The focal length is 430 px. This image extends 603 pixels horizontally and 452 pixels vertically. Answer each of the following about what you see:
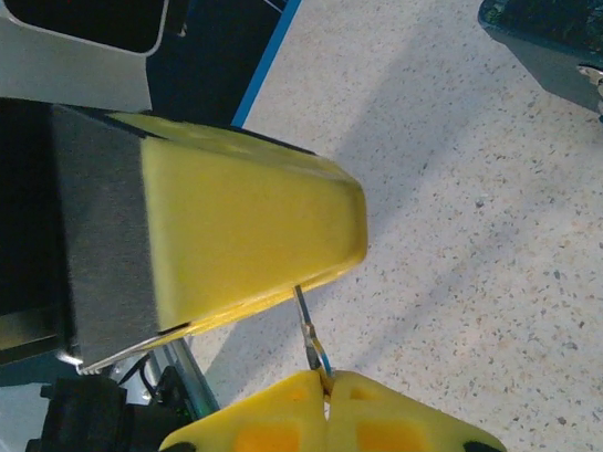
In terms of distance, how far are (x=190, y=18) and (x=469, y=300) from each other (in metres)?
0.607

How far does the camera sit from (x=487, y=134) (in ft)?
0.979

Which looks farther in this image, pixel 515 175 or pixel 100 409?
pixel 100 409

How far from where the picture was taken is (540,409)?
0.212 m

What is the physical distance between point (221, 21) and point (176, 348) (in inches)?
19.64

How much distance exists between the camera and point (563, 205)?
0.783 ft

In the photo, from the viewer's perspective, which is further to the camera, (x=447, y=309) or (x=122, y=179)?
(x=447, y=309)

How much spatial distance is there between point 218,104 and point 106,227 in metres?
0.680

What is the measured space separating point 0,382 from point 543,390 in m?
0.434

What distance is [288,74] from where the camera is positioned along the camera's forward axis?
59.8 cm

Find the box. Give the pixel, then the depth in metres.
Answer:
(569, 14), 0.191 metres

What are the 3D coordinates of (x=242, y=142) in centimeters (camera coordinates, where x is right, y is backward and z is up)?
(-1.4, -10.5, 2.0)

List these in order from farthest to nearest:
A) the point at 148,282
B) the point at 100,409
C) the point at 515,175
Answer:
the point at 100,409, the point at 515,175, the point at 148,282

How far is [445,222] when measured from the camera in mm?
301

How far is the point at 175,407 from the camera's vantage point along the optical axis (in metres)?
0.501

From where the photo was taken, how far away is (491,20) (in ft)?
0.747

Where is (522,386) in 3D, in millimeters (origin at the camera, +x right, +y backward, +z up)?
(118, -223, -86)

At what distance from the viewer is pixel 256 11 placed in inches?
27.92
